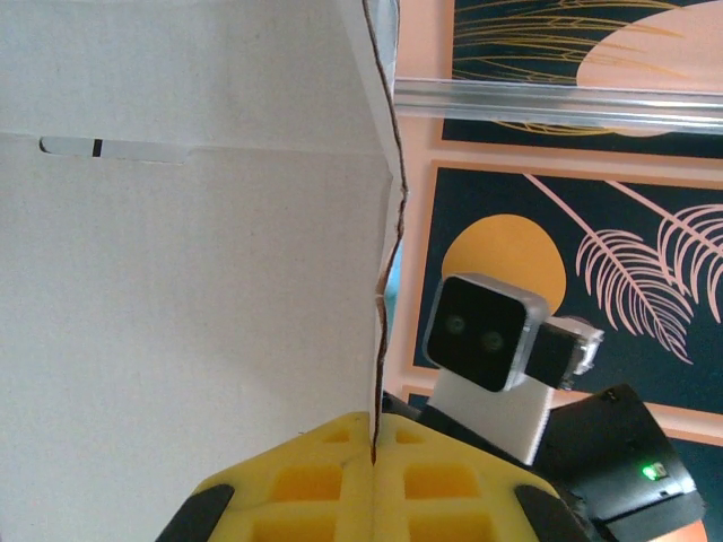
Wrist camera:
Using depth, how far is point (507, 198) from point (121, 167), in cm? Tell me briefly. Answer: From point (507, 198) to point (121, 167) it is 59.1 centimetres.
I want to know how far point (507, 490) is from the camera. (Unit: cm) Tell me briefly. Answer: Point (507, 490) has a depth from the camera of 6.2 centimetres.
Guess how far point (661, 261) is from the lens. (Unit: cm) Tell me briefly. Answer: The z-distance from the camera to point (661, 261) is 63.0 centimetres.
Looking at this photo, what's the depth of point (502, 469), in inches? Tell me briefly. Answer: From the viewpoint of this photo, point (502, 469) is 2.7 inches away.
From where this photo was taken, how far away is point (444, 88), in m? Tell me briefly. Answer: The camera sees point (444, 88) at a depth of 0.664 metres.
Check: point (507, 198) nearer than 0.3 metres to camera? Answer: No.
